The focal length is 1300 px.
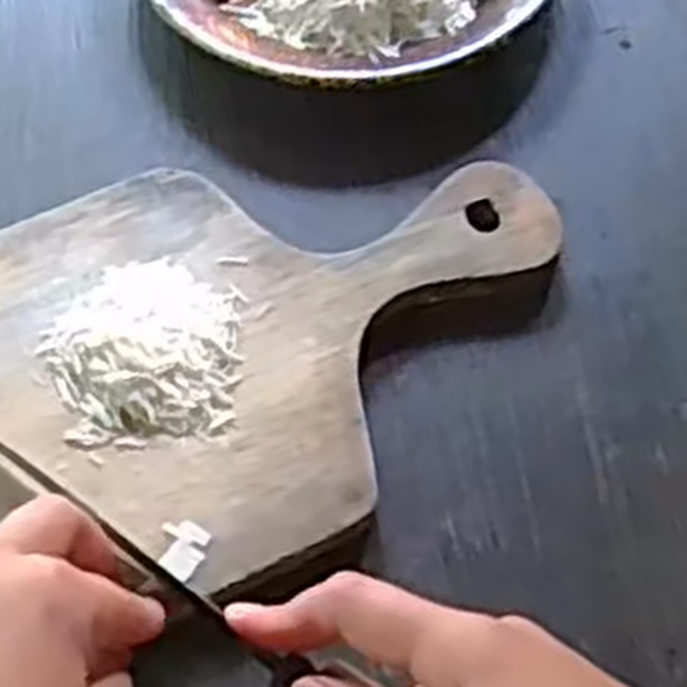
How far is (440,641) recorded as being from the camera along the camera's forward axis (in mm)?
356

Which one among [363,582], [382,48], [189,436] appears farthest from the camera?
[382,48]

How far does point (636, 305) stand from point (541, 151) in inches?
2.96

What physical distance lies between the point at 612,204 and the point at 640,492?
4.48 inches

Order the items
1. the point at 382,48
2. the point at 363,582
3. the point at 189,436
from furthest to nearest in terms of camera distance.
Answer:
the point at 382,48 → the point at 189,436 → the point at 363,582

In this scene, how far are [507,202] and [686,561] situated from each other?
0.14 metres

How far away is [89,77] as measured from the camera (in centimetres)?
53.4

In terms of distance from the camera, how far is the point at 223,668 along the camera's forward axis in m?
0.41

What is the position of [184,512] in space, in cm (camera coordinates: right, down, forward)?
(-5.2, 5.5, 43.0)

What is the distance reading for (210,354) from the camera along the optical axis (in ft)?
1.49

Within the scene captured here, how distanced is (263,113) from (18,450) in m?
0.16

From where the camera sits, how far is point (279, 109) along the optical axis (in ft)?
1.66

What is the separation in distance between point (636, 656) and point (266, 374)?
0.15 meters

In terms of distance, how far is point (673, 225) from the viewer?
0.50 meters

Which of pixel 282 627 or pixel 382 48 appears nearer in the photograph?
pixel 282 627

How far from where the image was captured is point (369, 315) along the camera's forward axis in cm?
46.8

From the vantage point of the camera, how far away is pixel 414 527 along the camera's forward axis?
44.5cm

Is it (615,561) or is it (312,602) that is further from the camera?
(615,561)

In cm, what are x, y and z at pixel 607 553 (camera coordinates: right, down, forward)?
(8.5, 6.7, 44.5)

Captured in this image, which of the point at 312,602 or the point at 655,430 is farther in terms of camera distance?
the point at 655,430

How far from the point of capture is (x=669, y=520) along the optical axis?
45.0 cm

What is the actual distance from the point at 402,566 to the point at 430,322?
0.09m

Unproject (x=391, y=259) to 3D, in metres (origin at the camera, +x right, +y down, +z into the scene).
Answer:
(0.017, -0.031, 0.477)
